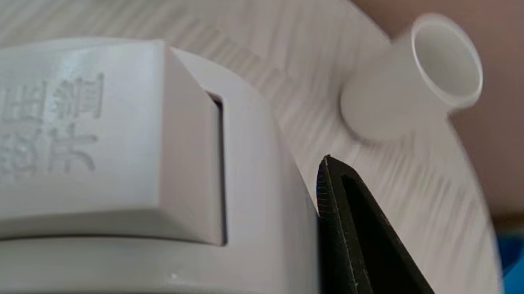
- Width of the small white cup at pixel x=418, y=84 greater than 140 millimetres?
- No
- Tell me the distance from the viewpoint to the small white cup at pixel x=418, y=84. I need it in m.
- ~0.348 metres
